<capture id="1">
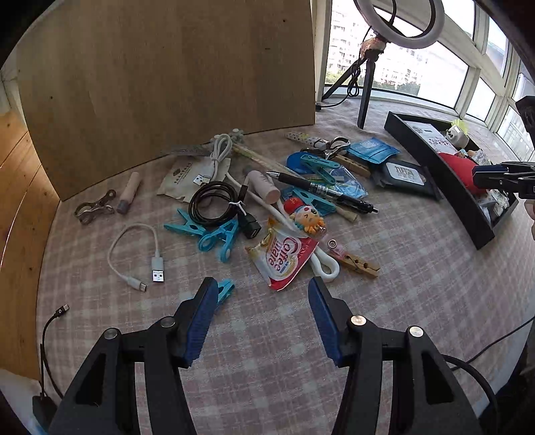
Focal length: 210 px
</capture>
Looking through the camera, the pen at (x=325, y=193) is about 0.23 m away.
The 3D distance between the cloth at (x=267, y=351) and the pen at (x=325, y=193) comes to 0.18 m.
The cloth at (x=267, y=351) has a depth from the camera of 0.16 m.
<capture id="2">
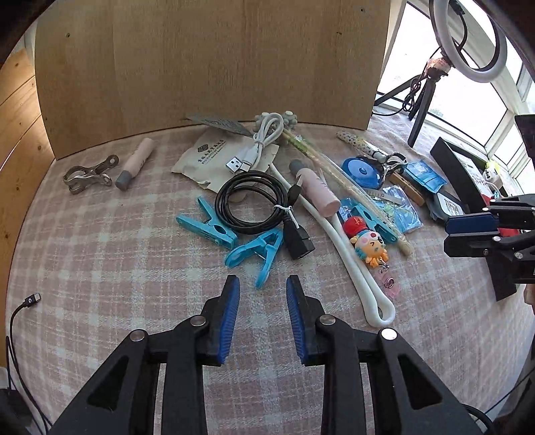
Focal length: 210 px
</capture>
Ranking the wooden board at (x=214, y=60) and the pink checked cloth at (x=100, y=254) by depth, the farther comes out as the wooden board.
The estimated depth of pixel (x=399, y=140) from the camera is 0.29 m.
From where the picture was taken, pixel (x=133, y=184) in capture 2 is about 0.19 m away.
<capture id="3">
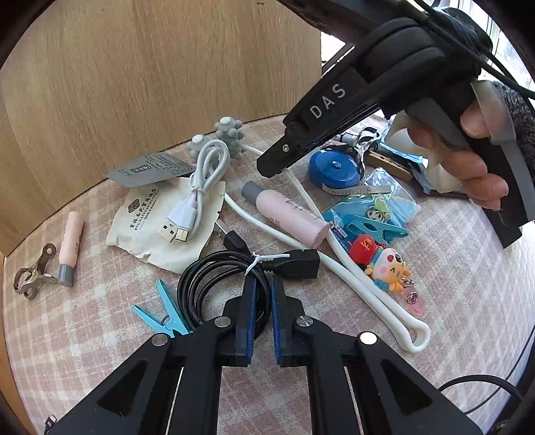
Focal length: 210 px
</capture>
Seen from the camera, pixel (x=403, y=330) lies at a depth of 0.11 m.
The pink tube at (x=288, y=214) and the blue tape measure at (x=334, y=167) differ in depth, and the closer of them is the pink tube.
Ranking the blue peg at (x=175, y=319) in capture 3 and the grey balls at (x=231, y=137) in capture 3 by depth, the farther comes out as the grey balls.
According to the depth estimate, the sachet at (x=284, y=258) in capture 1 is 0.20 m from the camera.
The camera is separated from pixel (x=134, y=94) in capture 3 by 0.14 m.
